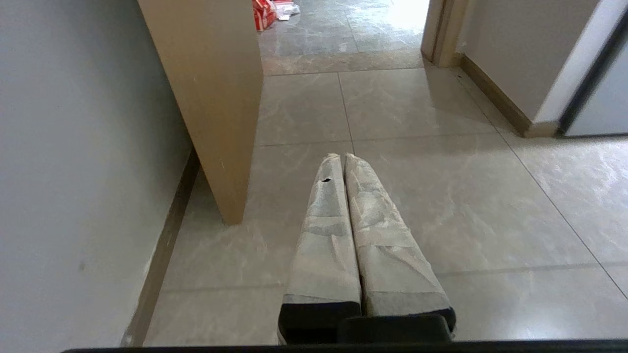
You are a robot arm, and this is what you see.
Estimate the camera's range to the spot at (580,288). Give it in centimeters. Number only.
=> 81.4
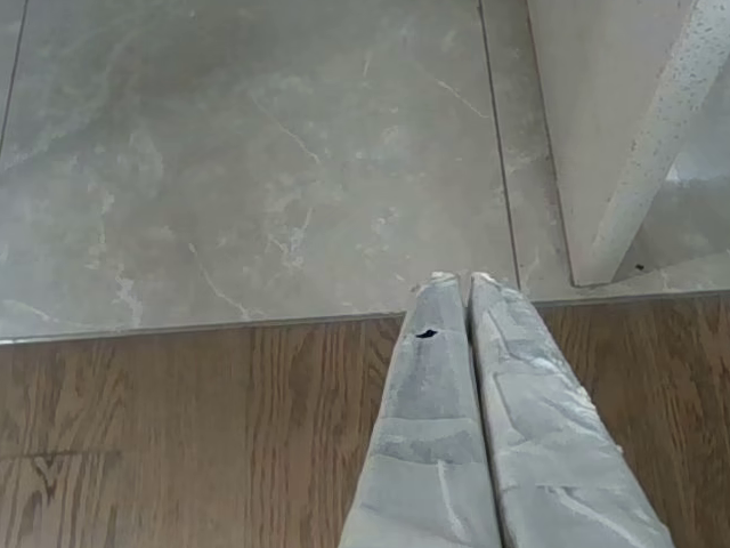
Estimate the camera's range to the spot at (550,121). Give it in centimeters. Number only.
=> 87.0
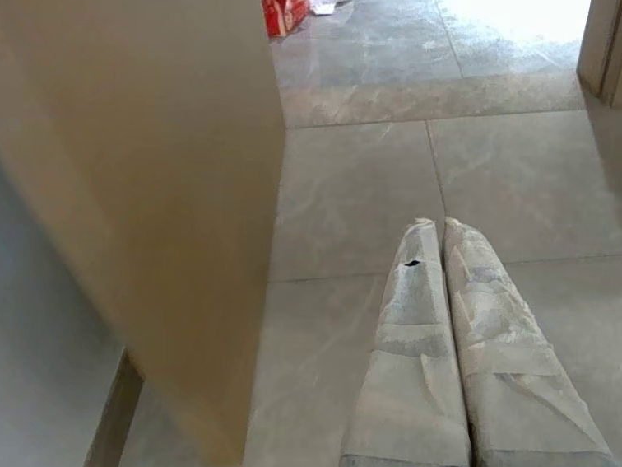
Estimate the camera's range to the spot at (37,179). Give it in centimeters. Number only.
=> 44.9
